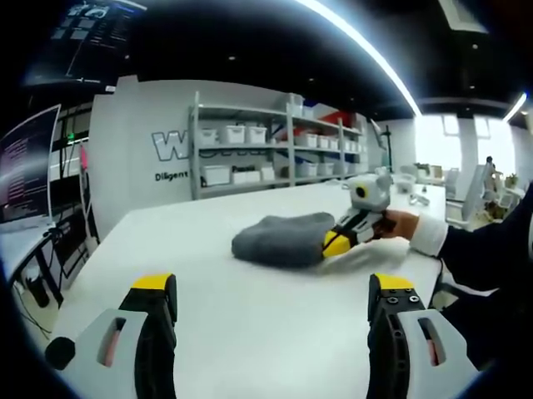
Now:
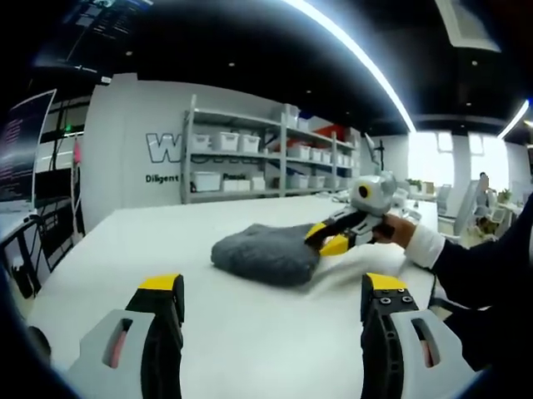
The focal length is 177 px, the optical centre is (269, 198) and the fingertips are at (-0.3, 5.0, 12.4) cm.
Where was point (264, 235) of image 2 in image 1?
[277, 226]
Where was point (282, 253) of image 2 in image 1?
[295, 241]
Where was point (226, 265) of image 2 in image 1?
[245, 256]
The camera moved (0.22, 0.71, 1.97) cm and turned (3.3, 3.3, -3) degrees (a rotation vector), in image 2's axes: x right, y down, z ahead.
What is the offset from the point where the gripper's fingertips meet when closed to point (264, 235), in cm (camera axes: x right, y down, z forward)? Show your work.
Match in image 1: (277, 226)
Lens distortion: small
With the camera's turn undone = (277, 226) rotated by (-3.3, -3.3, 3) degrees = (265, 237)
Disparity in y = 237 − 235 = 2 px, too small to triangulate
Depth by eye ≈ 38.2 cm
Right of the camera = (x − centre x) × depth ÷ focal length = (264 − 269) × 38.2 ÷ 177 = -1.1 cm
Down from the camera = (y − centre y) × depth ÷ focal length = (235 − 198) × 38.2 ÷ 177 = 8.0 cm
Offset = (right, down, depth) − fingertips = (-1.1, 8.0, 38.2) − (-0.3, 5.0, 12.4) = (-0.8, 3.0, 25.8) cm
Between the fingers? no
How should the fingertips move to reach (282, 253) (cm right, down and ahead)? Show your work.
Match in image 1: (295, 241)
Lens distortion: small
With the camera's turn undone = (295, 241) rotated by (-3.3, -3.3, 3) degrees = (282, 253)
Disparity in x = 282 − 282 = 0 px, too small to triangulate
Depth by eye ≈ 28.0 cm
Right of the camera ≈ 2.2 cm
Down from the camera ≈ 9.0 cm
Offset = (right, down, depth) − fingertips = (2.2, 9.0, 28.0) − (-0.3, 5.0, 12.4) = (2.5, 4.0, 15.6) cm
Between the fingers? no
